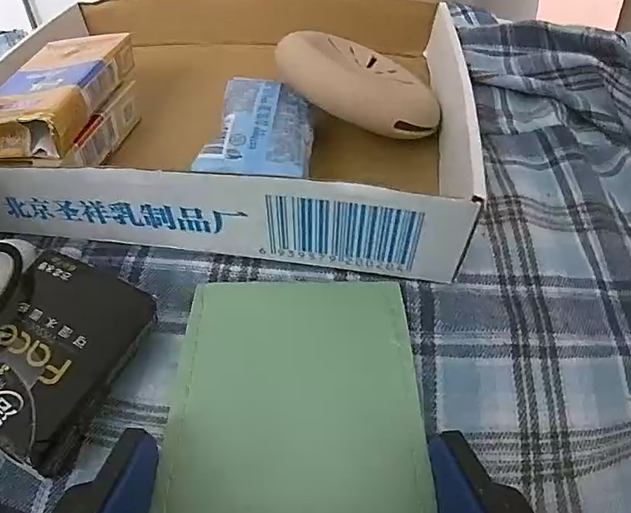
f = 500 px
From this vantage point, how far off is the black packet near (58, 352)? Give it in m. ~0.12 meters.
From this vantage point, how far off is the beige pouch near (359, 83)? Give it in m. ~0.19 meters.
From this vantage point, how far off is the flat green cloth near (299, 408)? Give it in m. ~0.13 meters.
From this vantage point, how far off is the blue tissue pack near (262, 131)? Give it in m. ~0.18 meters.
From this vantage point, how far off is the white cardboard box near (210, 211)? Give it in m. ~0.16 meters.
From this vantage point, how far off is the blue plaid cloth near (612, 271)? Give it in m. ~0.17 meters.
